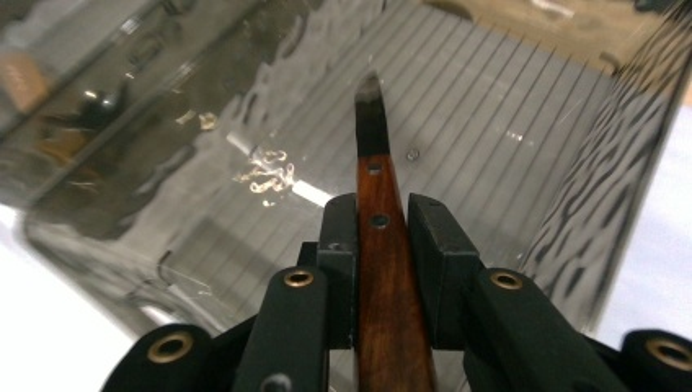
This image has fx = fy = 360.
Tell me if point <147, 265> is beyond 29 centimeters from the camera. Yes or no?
no
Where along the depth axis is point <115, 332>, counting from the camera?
16.7 centimeters
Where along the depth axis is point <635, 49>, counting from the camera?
20.5 centimeters
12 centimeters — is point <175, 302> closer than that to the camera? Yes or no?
no
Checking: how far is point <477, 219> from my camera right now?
18.1 centimeters
